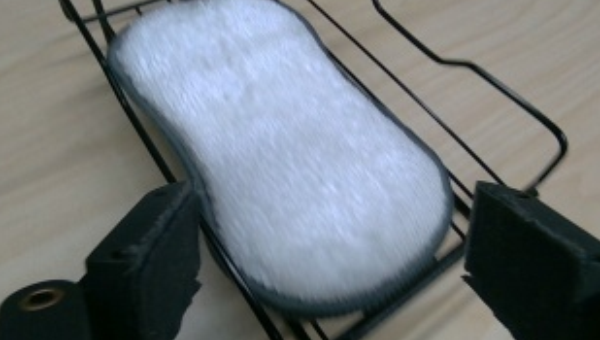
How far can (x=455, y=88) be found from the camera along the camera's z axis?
0.870 feet

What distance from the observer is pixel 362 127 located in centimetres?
16.8

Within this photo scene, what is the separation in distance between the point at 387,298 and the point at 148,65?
0.432ft

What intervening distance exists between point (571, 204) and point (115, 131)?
0.806 ft

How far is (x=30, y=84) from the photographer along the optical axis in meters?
0.23

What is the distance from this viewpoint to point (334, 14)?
0.958 ft

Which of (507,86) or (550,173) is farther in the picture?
(507,86)

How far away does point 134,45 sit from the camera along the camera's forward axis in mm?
181

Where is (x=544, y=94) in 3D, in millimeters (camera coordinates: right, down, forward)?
(158, -49, 273)

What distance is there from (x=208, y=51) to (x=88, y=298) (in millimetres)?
136

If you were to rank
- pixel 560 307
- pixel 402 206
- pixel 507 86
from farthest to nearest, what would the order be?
pixel 507 86, pixel 402 206, pixel 560 307

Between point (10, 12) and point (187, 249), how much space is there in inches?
9.96

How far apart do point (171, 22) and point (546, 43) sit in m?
0.26

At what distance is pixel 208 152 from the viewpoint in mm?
155

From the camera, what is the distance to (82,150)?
0.21 metres

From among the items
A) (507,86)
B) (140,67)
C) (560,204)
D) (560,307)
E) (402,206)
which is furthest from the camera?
(507,86)

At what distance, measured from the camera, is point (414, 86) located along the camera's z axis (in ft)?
0.86

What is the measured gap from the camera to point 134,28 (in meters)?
0.19

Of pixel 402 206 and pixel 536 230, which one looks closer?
pixel 536 230

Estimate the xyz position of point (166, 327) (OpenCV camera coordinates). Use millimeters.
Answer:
(-25, 29, 76)

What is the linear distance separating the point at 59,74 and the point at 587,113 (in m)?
0.32

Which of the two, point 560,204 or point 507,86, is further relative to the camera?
point 507,86

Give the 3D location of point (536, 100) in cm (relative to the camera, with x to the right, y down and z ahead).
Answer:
(15.1, -4.4, 26.9)
